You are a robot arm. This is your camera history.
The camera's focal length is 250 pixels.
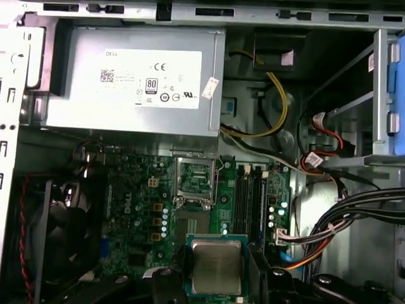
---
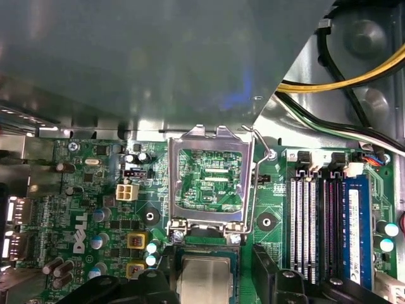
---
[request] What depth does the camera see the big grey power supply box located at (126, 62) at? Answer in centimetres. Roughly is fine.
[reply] That's 7 centimeters.
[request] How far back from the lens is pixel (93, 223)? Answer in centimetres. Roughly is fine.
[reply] I'd estimate 17 centimeters.
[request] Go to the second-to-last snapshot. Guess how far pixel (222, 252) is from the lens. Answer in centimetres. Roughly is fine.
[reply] About 15 centimeters.
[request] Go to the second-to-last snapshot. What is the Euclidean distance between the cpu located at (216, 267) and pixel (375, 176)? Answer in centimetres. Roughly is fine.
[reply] 21 centimeters or so.
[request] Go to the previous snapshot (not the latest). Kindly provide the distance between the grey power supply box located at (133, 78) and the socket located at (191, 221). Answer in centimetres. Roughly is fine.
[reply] 19 centimeters
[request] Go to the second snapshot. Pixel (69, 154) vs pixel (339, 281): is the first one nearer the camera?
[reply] no
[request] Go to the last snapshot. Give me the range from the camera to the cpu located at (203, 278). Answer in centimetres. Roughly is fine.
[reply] 15 centimeters.
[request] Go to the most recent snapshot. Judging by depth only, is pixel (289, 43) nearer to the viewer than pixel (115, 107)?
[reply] yes
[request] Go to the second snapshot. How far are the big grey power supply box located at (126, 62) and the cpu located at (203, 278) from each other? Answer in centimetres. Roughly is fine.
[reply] Around 13 centimeters.
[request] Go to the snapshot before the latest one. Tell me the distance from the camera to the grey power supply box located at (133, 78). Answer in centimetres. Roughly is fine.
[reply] 18 centimeters.
